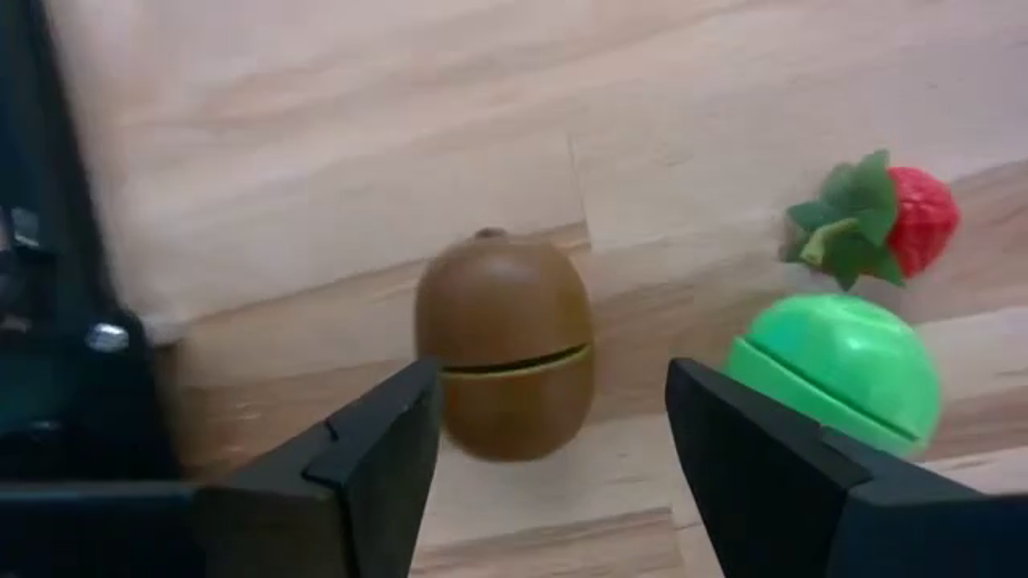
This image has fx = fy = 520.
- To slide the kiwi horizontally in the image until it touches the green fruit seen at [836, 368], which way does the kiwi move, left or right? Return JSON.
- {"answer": "right"}
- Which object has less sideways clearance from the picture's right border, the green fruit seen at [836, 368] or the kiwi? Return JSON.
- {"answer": "the green fruit"}
